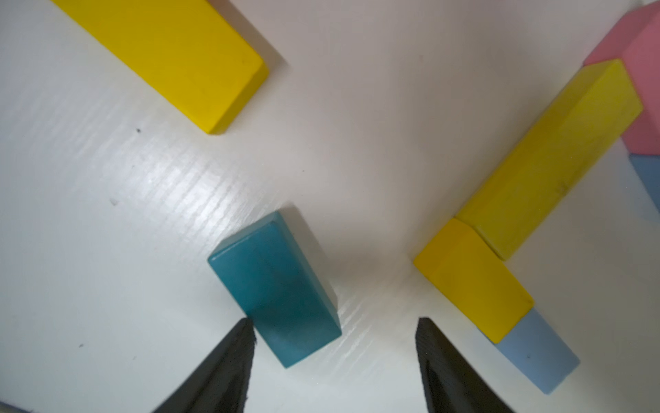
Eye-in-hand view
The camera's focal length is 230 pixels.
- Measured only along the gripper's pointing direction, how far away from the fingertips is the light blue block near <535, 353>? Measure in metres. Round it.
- about 0.02 m
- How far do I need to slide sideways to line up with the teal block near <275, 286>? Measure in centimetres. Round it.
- 2 cm to the left
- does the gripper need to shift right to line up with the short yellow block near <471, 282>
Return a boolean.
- true
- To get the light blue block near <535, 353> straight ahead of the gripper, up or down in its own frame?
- down
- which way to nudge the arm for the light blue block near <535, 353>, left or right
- right
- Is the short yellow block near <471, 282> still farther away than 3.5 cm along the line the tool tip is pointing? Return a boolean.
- false
